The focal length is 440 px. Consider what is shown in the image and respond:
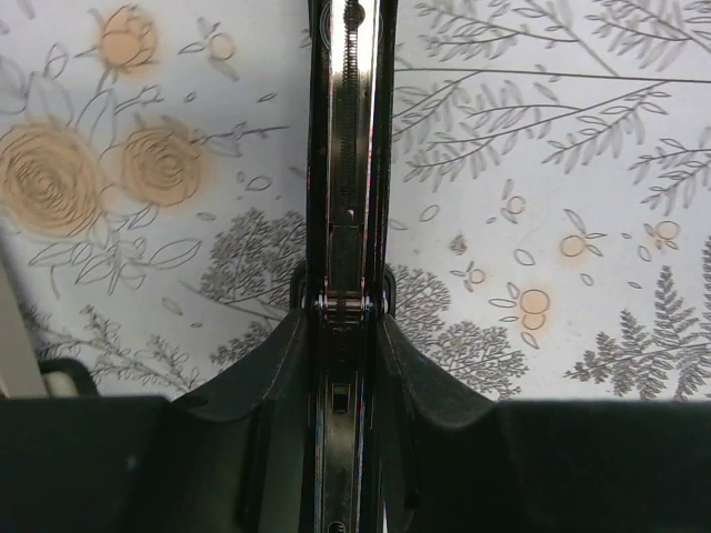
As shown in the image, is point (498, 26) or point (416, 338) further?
point (416, 338)

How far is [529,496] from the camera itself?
0.030 m

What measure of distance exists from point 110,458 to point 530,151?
0.150 metres

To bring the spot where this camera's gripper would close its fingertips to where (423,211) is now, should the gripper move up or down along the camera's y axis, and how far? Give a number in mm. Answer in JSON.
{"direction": "up", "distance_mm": 39}

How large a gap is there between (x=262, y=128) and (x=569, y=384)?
0.151 m

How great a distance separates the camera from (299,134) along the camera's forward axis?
0.145m

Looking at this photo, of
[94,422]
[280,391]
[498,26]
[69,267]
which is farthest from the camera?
[69,267]

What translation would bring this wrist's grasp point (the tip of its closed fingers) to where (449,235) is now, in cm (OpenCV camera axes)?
(3.8, -3.0, 0.5)

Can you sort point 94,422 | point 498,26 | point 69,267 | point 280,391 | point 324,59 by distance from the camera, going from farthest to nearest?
1. point 69,267
2. point 498,26
3. point 324,59
4. point 280,391
5. point 94,422

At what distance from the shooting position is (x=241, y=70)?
0.139 meters

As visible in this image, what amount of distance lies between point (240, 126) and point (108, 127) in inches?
1.75

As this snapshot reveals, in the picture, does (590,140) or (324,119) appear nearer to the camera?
(324,119)

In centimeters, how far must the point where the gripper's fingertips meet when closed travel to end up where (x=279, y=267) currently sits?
3.1

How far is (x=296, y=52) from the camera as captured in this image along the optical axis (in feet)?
0.451

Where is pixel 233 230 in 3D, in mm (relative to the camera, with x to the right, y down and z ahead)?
(-40, -14, 154)

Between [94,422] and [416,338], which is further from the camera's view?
[416,338]

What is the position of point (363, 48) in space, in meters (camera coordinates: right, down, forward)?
(0.004, -0.058, 0.113)

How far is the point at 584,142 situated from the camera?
14.5 cm

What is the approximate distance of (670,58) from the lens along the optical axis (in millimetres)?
138

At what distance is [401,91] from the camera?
14.1 centimetres

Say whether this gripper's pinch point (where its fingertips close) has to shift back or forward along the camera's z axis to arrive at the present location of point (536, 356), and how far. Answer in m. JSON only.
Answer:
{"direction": "forward", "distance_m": 0.018}

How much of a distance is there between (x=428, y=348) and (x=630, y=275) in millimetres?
79

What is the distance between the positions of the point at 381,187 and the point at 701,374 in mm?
153

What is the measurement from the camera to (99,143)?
145mm

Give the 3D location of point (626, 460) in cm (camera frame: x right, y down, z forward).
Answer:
(2.0, 1.4, 3.1)

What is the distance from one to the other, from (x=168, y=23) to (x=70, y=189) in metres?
0.065

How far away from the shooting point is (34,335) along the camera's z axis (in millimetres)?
165
